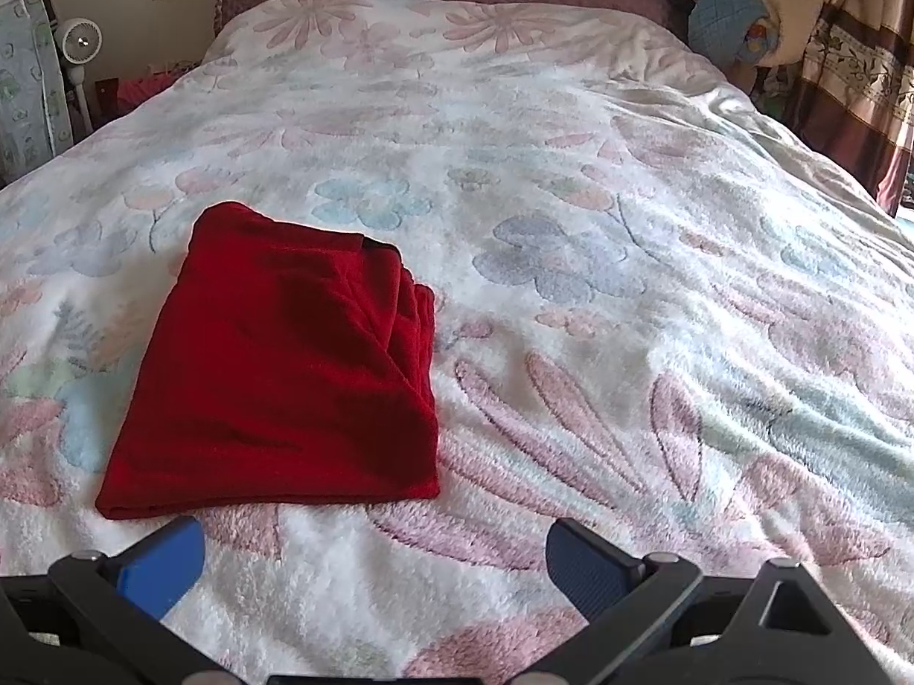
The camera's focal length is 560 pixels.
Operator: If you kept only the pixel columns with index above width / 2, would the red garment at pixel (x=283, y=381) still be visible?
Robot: No.
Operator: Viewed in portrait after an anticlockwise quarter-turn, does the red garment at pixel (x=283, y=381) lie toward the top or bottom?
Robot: Bottom.
